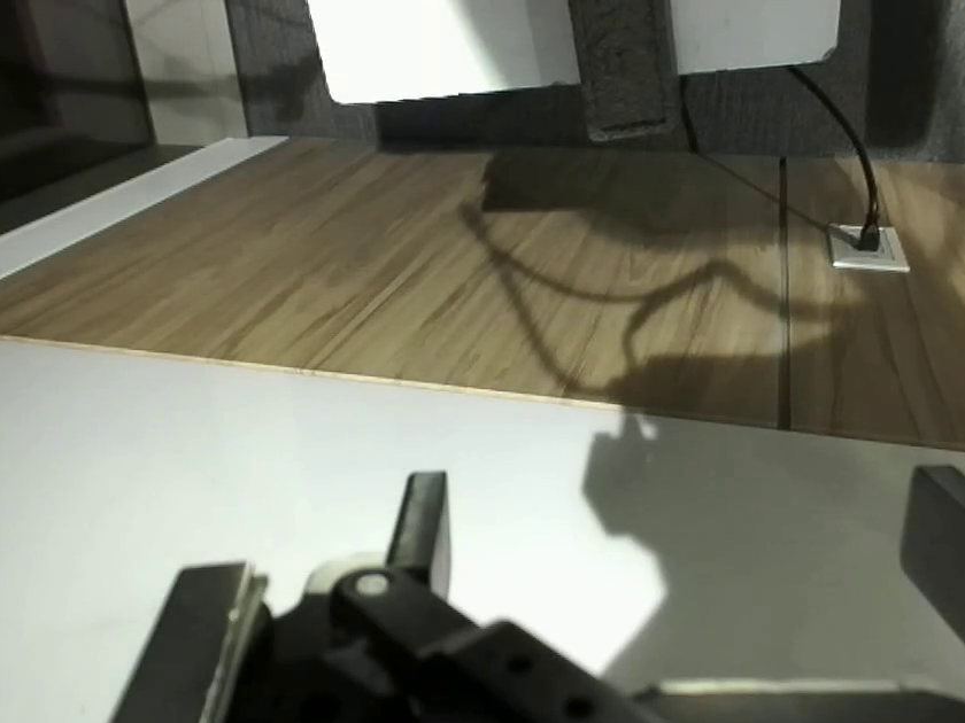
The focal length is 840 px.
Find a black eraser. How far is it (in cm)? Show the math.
Location: (618, 69)
Endpoints: (581, 77), (672, 65)
Span in the image = √((672 − 581)² + (77 − 65)²) = 92 px
True span ≈ 4.8 cm
Depth = focal length × true span / span in the image = 840 × 4.8 / 92 = 43.8 cm
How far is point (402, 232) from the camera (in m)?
1.110
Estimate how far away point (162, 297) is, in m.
0.947
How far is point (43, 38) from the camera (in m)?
1.450
